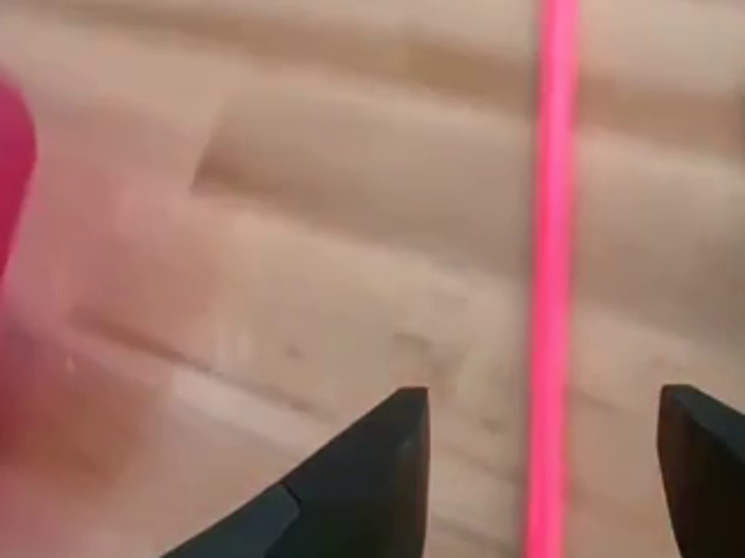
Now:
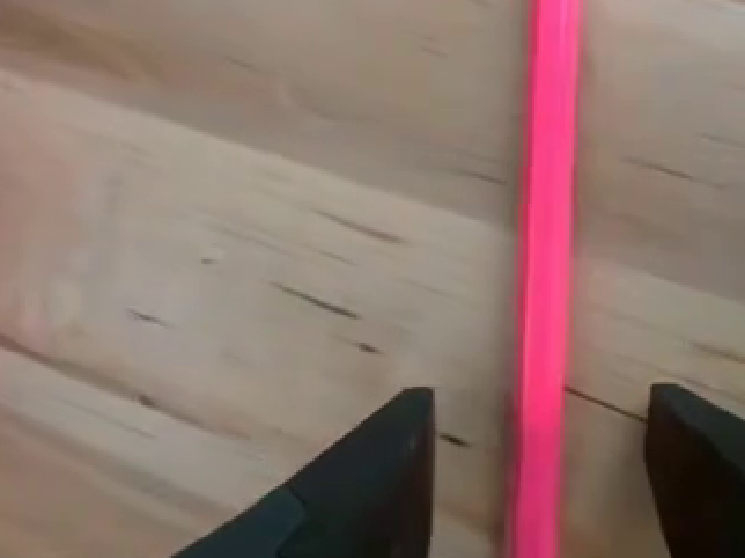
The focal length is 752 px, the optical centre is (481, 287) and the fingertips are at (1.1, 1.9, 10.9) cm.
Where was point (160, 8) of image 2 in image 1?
[311, 160]
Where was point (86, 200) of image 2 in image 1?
[258, 280]
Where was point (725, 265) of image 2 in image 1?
[666, 308]
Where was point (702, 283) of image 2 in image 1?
[651, 320]
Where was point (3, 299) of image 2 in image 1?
[205, 345]
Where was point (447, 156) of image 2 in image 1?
[489, 246]
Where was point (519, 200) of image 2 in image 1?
[535, 272]
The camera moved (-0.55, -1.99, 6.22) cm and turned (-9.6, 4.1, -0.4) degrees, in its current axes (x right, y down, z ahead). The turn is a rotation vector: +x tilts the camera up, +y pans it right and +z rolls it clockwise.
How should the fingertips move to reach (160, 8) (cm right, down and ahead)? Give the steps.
In image 1: (311, 160)
Lens distortion: small
With the camera's turn undone = (311, 160) rotated by (9.6, -4.1, 0.4) degrees = (246, 20)
Disparity in x = 246 - 160 = 86 px
Pixels from centre = 246 - 481 = -235 px
Depth = (focal length * move right - pixels from centre * move ahead) / disparity = (752 * (-0.55) - (-235) * 6.22) / 86 = (-413.6 - (-1461.7)) / 86 = 1048.1 / 86 = 12.2 cm
Right of the camera = (x - centre x) * depth / focal length = (160 - 481) * 12.2 / 752 = -5.2 cm
Down from the camera = (y - centre y) * depth / focal length = (8 - 287) * 12.2 / 752 = -4.5 cm
Offset = (right, down, depth) - fingertips = (-5.2, -4.5, 12.2) - (1.1, 1.9, 10.9) = (-6.3, -6.4, 1.3) cm
Would closing now pinch that exact spot? no
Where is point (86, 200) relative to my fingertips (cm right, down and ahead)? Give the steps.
In image 1: (258, 280)
Lens distortion: small
With the camera's turn undone = (258, 280) rotated by (9.6, -4.1, 0.4) degrees = (194, 149)
Disparity in x = 194 - 86 = 108 px
Pixels from centre = 194 - 481 = -287 px
Depth = (focal length * move right - pixels from centre * move ahead) / disparity = (752 * (-0.55) - (-287) * 6.22) / 108 = (-413.6 - (-1785.14)) / 108 = 1371.54 / 108 = 12.7 cm
Right of the camera = (x - centre x) * depth / focal length = (86 - 481) * 12.7 / 752 = -6.7 cm
Down from the camera = (y - centre y) * depth / focal length = (200 - 287) * 12.7 / 752 = -1.5 cm
Offset = (right, down, depth) - fingertips = (-6.7, -1.5, 12.7) - (1.1, 1.9, 10.9) = (-7.8, -3.4, 1.8) cm
Would closing now pinch that exact spot? no
